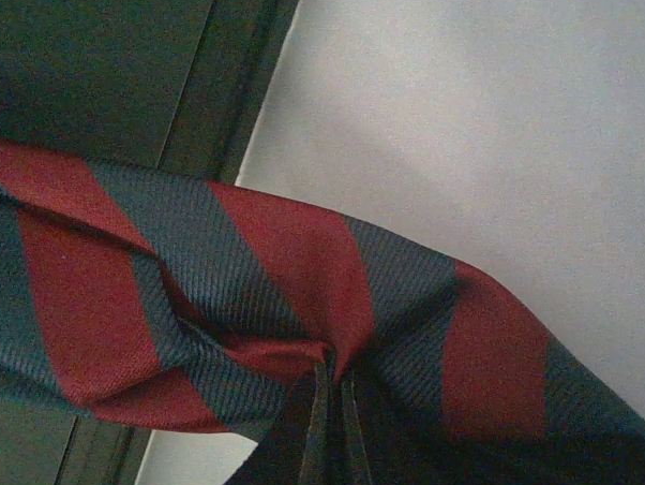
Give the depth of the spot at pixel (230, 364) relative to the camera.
10.6 centimetres

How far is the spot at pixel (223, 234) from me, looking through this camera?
11.0 centimetres

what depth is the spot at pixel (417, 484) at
5.3 centimetres

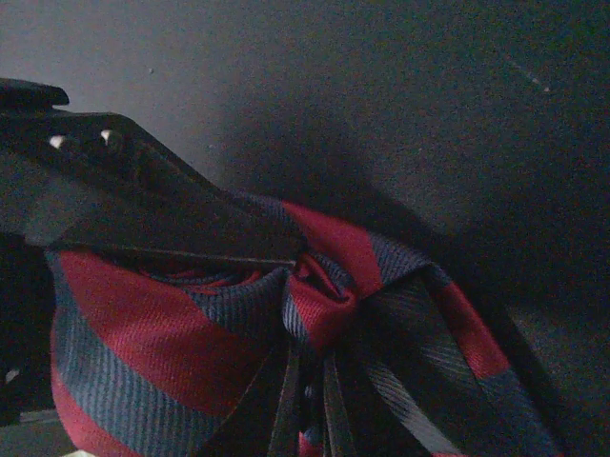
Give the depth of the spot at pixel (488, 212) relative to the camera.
7.8 centimetres

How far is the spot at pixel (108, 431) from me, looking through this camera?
8.2 centimetres

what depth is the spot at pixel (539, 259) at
7.3 centimetres

